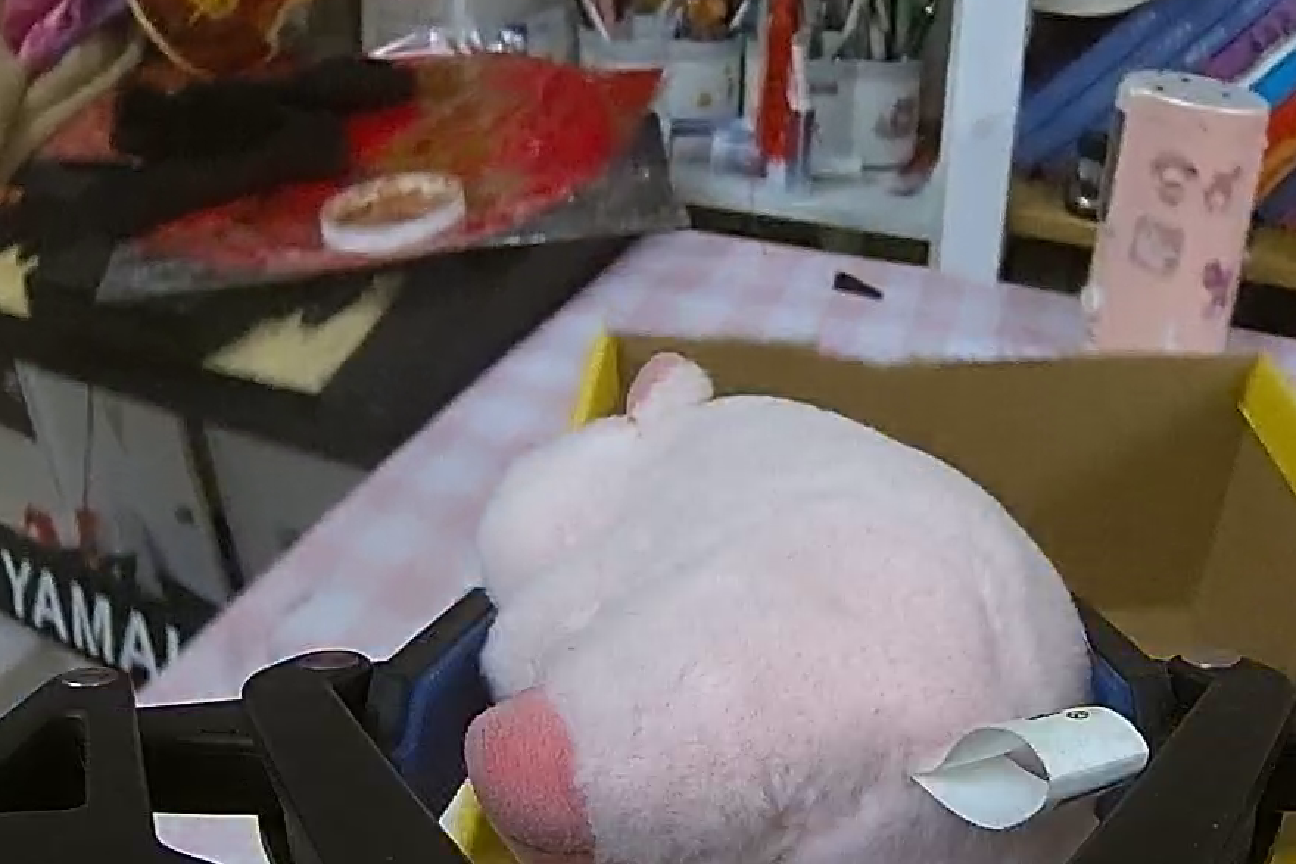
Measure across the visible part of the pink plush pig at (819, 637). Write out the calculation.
True size ≈ 6.5 cm
Endpoints: (492, 615), (1092, 657)
Apparent size = √((1092 - 492)² + (657 - 615)²) = 601 px
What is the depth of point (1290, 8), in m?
0.643
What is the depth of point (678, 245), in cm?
71.8
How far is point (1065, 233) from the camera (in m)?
0.692
